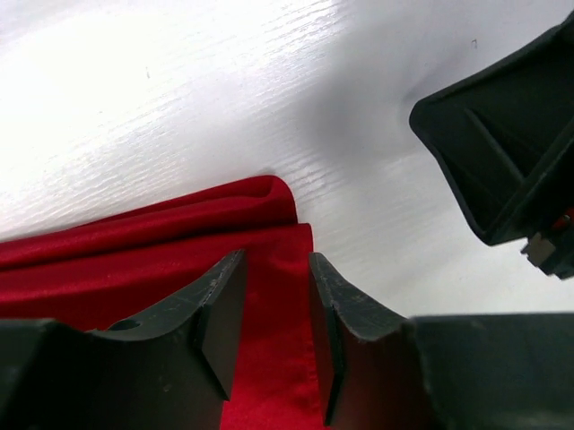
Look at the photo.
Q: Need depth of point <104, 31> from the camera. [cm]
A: Relative to the camera, point <104, 31> sits at a depth of 14.9 cm.
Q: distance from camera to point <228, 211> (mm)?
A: Point <228, 211> sits 175 mm from the camera.
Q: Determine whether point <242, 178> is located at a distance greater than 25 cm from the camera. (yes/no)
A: No
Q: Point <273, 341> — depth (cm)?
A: From the viewpoint of this photo, point <273, 341> is 22.0 cm away.
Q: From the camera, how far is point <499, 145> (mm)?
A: From the viewpoint of this photo, point <499, 145> is 120 mm away.
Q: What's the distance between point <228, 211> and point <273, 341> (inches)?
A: A straight line from point <228, 211> to point <273, 341> would be 3.7 in long.
